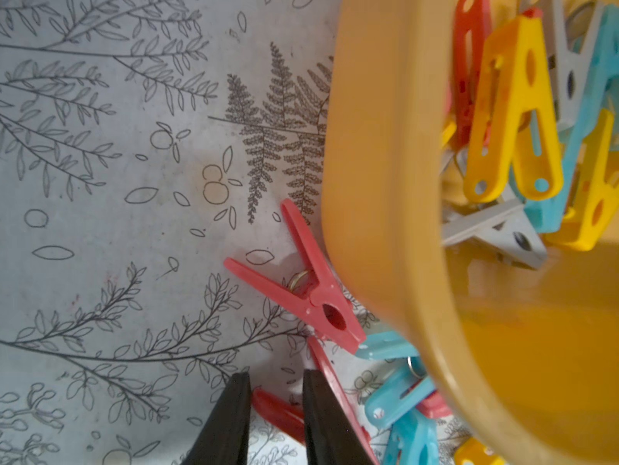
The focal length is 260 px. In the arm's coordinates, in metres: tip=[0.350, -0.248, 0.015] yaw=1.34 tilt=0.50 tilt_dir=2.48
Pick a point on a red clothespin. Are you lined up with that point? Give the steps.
Red clothespin: at (318, 302)
Spot straight below the gripper: (269, 377)
Offset right in the image ≈ 0.015 m
Offset up in the image ≈ 0.027 m
Image right, in the arm's axes = (cos(yaw), sin(yaw)) = (cos(1.34), sin(1.34)) = (0.229, 0.973)
Image up, in the arm's axes = (-sin(yaw), cos(yaw)) = (-0.973, 0.229)
Move = offset right × image right + offset up × image up = 0.015 × (0.229, 0.973) + 0.027 × (-0.973, 0.229) = (-0.023, 0.021) m
Goal = tip + move = (0.350, -0.248) + (-0.023, 0.021) = (0.327, -0.227) m
Distance to move = √((-0.023)² + 0.021²) = 0.031 m
Lined up (within 0.02 m)? 0.031 ≥ 0.02, so no
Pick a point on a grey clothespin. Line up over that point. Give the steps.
Grey clothespin: at (512, 235)
Spot straight below the gripper: (269, 377)
Offset right in the image ≈ 0.093 m
Offset up in the image ≈ 0.049 m
Image right, in the arm's axes = (cos(yaw), sin(yaw)) = (cos(1.34), sin(1.34)) = (0.229, 0.973)
Image up, in the arm's axes = (-sin(yaw), cos(yaw)) = (-0.973, 0.229)
Move = offset right × image right + offset up × image up = 0.093 × (0.229, 0.973) + 0.049 × (-0.973, 0.229) = (-0.026, 0.102) m
Goal = tip + move = (0.350, -0.248) + (-0.026, 0.102) = (0.324, -0.146) m
Distance to move = √((-0.026)² + 0.102²) = 0.105 m
Lined up before the move (within 0.02 m)? 0.105 ≥ 0.02, so no
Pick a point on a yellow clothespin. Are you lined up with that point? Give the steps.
Yellow clothespin: at (514, 91)
Spot straight below the gripper: (269, 377)
Offset right in the image ≈ 0.074 m
Offset up in the image ≈ 0.092 m
Image right, in the arm's axes = (cos(yaw), sin(yaw)) = (cos(1.34), sin(1.34)) = (0.229, 0.973)
Image up, in the arm's axes = (-sin(yaw), cos(yaw)) = (-0.973, 0.229)
Move = offset right × image right + offset up × image up = 0.074 × (0.229, 0.973) + 0.092 × (-0.973, 0.229) = (-0.073, 0.093) m
Goal = tip + move = (0.350, -0.248) + (-0.073, 0.093) = (0.277, -0.155) m
Distance to move = √((-0.073)² + 0.093²) = 0.118 m
Lined up (within 0.02 m)? 0.118 ≥ 0.02, so no
